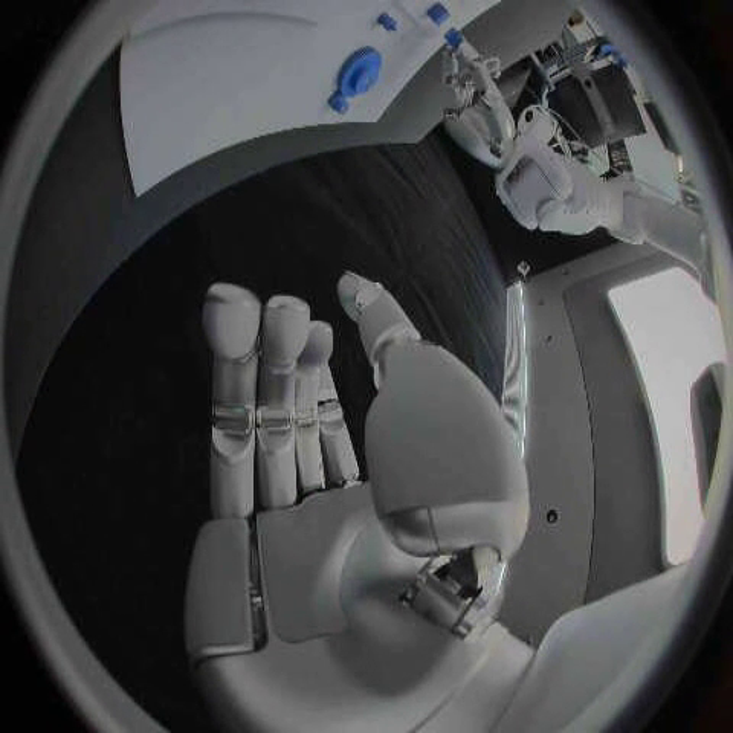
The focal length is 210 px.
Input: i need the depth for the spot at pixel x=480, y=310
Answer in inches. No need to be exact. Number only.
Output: 64
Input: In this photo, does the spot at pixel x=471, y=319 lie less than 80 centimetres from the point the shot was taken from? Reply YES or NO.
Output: NO
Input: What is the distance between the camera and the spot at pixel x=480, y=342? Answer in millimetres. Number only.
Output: 1552
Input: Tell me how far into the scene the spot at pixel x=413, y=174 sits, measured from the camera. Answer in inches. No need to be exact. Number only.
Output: 47
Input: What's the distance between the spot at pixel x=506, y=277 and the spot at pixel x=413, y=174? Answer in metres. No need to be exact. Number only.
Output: 2.30
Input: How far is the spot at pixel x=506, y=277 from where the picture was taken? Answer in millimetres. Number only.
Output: 2567
